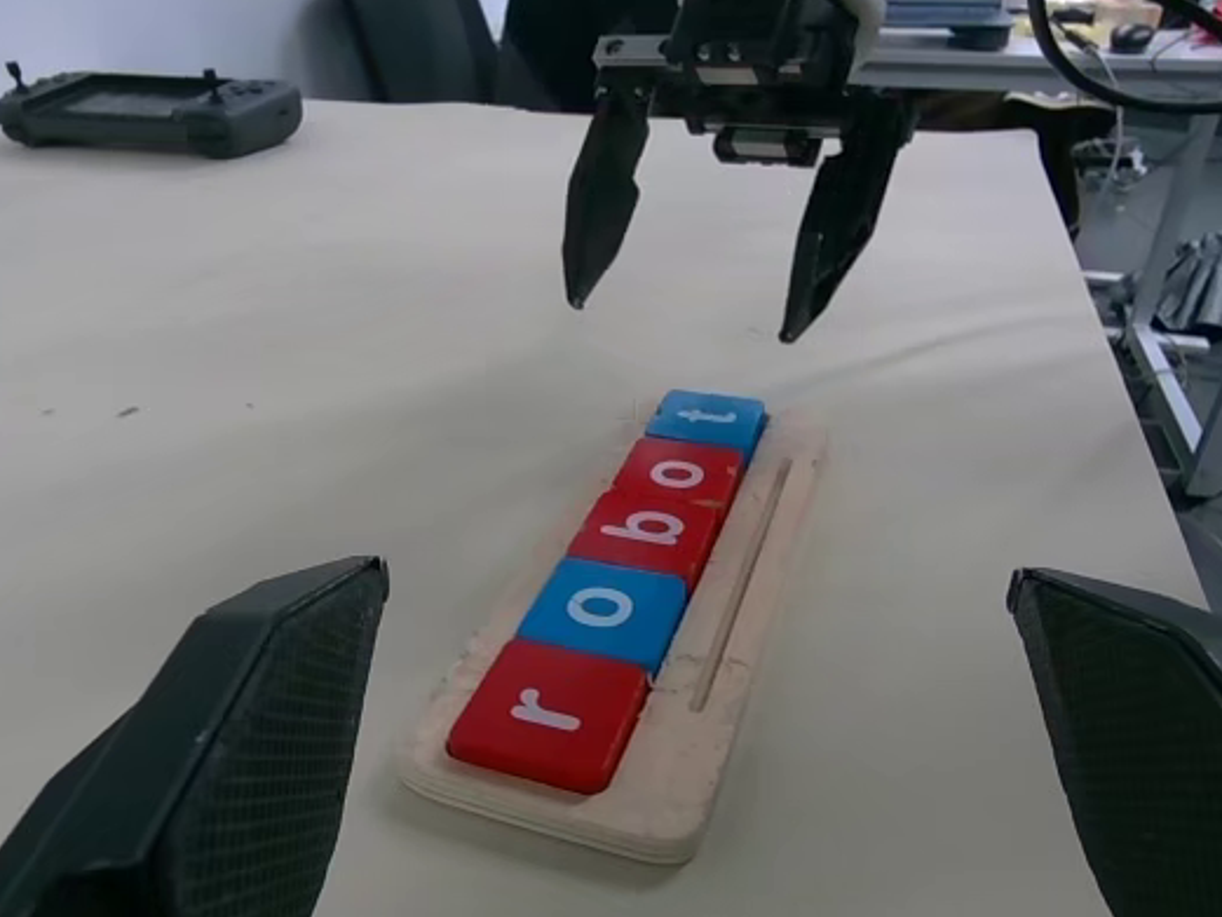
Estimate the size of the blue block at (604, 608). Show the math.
Real size ≈ 3.1 cm
Edges: (543, 592), (677, 627)
Size in the image = √((677 - 543)² + (627 - 592)²) = 138 px
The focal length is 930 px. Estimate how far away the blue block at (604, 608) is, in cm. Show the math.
Distance = focal length × real size / size in the image = 930 × 3.1 / 138 = 20.9 cm
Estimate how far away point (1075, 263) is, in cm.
42.7
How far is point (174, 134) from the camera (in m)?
0.595
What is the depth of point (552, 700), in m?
0.176
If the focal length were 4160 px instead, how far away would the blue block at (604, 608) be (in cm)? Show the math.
Distance = focal length × real size / size in the image = 4160 × 3.1 / 138 = 93.4 cm
